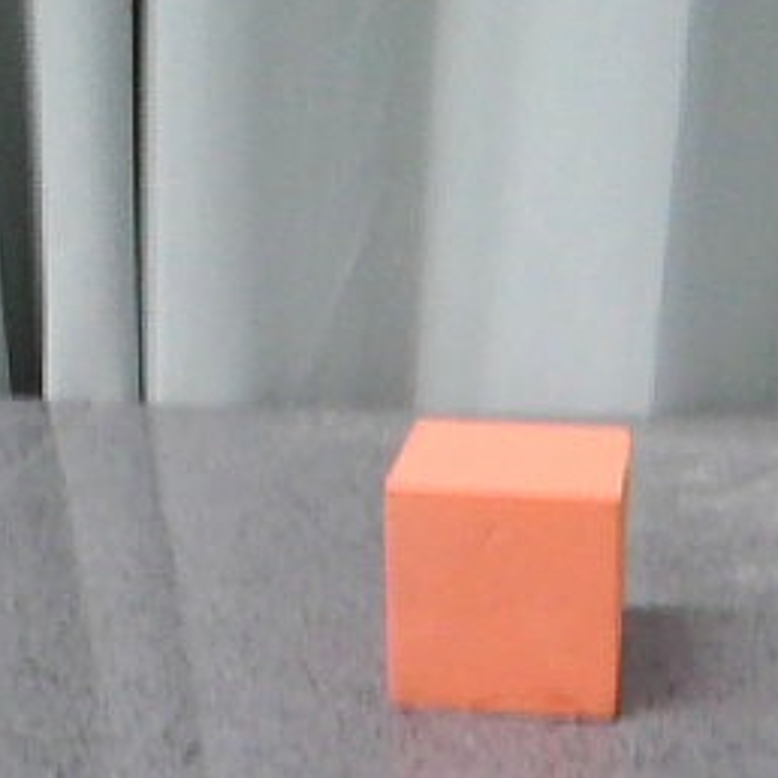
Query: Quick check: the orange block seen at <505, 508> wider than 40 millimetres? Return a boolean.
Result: true
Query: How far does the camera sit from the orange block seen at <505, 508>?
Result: 0.363 metres
